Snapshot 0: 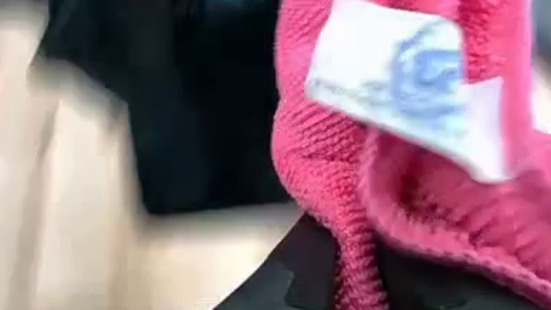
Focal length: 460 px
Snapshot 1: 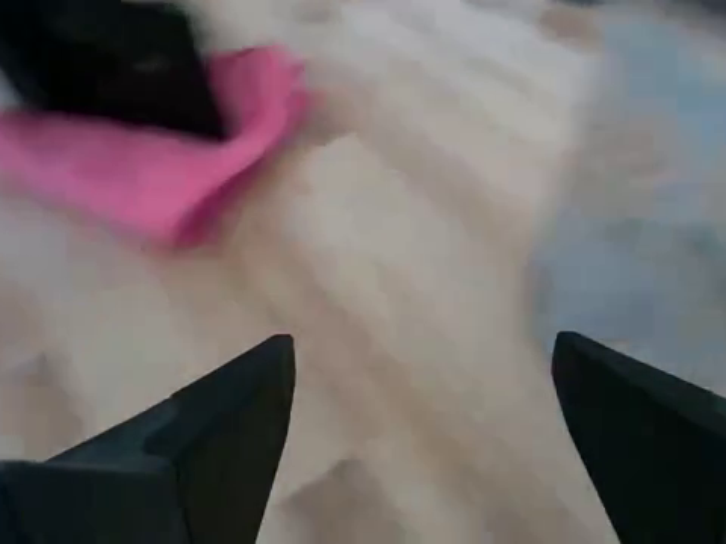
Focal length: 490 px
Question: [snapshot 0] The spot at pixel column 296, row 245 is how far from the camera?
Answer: about 7.8 cm

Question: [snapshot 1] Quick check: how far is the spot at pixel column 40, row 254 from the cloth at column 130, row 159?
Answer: about 6.4 cm

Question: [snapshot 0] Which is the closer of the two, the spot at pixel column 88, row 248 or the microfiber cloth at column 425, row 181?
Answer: the microfiber cloth at column 425, row 181

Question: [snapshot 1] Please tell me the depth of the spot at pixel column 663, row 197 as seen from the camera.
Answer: about 24.6 cm

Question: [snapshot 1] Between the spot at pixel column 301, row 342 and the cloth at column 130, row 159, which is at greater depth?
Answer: the cloth at column 130, row 159

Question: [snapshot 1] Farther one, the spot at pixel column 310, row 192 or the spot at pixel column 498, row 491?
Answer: the spot at pixel column 310, row 192

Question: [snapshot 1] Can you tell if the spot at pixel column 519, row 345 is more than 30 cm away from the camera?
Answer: no

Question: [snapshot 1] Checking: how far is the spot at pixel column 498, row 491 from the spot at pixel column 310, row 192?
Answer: about 16.7 cm

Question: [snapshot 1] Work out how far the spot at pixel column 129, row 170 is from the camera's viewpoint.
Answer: about 25.4 cm

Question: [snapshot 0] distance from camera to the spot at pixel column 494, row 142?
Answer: about 7.8 cm

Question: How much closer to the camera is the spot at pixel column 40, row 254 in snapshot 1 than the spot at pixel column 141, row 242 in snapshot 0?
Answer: 6.6 cm

